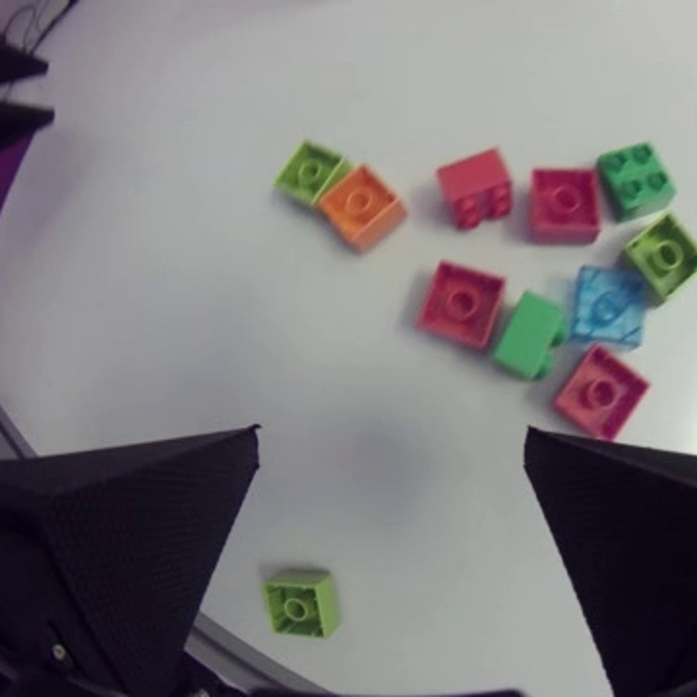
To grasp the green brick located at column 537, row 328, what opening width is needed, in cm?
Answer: around 2.1 centimeters
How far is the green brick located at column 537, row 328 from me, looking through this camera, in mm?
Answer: around 173 millimeters
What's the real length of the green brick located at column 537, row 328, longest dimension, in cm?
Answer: around 3.3 centimeters
